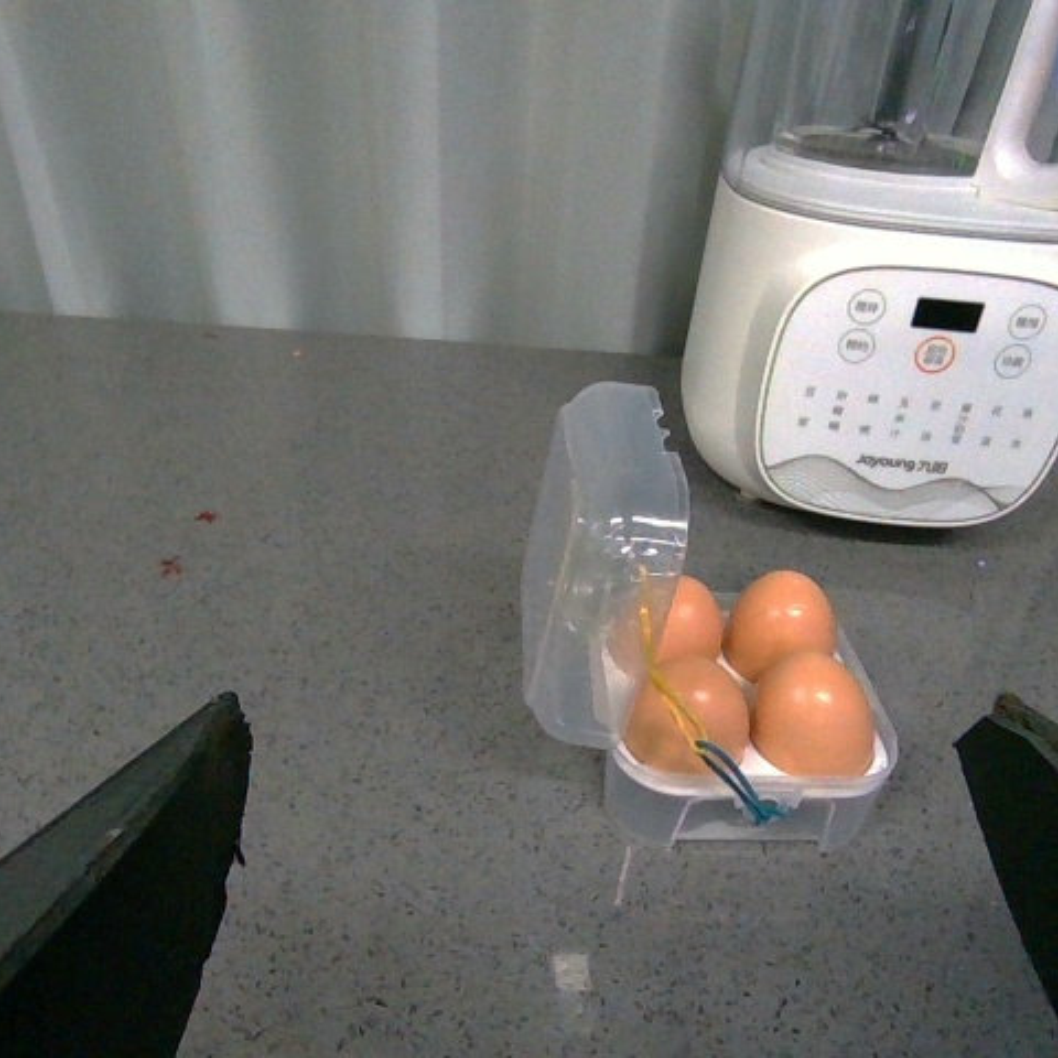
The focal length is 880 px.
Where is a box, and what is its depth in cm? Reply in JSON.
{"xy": [609, 527], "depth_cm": 24.7}
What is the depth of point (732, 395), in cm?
46.4
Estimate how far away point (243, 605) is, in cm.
40.4
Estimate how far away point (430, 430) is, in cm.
57.9
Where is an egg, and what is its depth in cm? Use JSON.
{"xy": [810, 726], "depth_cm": 28.3}
